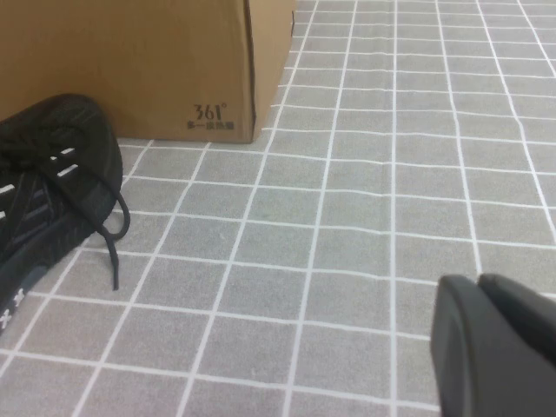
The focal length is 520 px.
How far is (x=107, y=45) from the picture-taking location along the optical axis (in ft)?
1.22

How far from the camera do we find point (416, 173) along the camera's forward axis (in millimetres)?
376

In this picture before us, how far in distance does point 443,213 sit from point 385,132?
10.4cm

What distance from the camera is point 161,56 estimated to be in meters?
0.37

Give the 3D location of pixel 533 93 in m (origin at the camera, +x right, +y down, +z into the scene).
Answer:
(0.228, -0.105, 0.458)

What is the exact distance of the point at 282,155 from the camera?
1.313 feet

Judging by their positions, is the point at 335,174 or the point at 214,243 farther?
the point at 335,174

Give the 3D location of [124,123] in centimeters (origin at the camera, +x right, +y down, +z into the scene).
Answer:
(-11.6, -7.2, 41.8)

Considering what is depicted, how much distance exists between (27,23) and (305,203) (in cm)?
23.3

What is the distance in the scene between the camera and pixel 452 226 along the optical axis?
0.33 meters

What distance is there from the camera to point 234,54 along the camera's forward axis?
36.1cm

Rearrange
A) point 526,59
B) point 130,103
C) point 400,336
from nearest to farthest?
point 400,336, point 130,103, point 526,59

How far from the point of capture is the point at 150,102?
400 millimetres

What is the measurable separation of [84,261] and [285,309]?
128mm

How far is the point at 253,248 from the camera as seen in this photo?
32.2 cm

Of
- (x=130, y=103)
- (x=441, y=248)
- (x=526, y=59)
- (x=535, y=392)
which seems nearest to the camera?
(x=535, y=392)

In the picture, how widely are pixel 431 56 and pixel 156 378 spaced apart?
418mm

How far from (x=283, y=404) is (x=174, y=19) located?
254 millimetres

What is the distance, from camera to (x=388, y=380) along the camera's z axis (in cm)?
25.0

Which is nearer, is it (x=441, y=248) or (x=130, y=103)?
(x=441, y=248)

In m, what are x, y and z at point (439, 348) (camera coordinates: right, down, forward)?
(0.037, 0.029, 0.115)

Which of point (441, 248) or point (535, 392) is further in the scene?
point (441, 248)

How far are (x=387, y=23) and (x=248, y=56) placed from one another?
29.6cm
